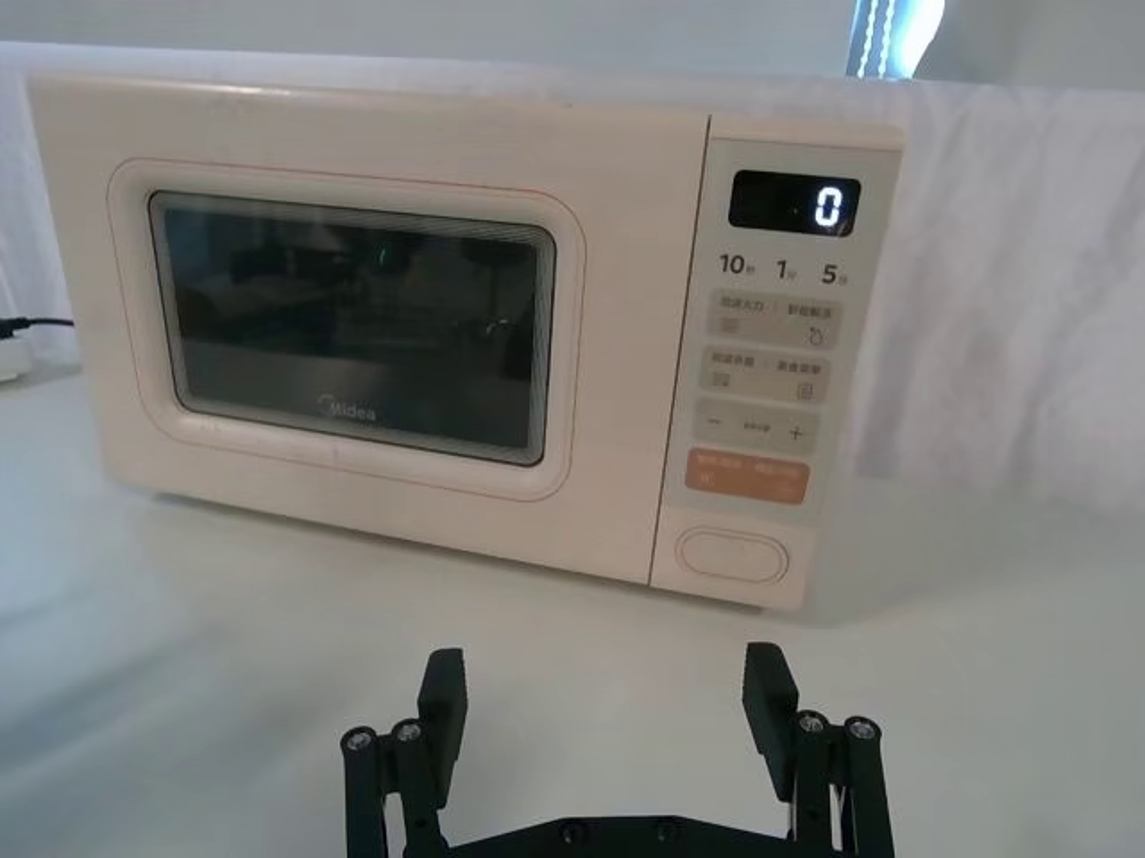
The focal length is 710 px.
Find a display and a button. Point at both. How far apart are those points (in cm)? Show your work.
Display: pixel (770, 201), depth ≈ 30.1 cm
Button: pixel (709, 553), depth ≈ 36.9 cm
Gap in the image plane ≈ 16.3 cm
Depth gap = 36.9 - 30.1 = 6.8 cm
Straight-line distance = √(gap in the image plane² + depth gap²) = √(16.3² + 6.8²) = 17.7 cm
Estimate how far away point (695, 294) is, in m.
0.322
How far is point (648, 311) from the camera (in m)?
0.331
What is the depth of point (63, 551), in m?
0.394
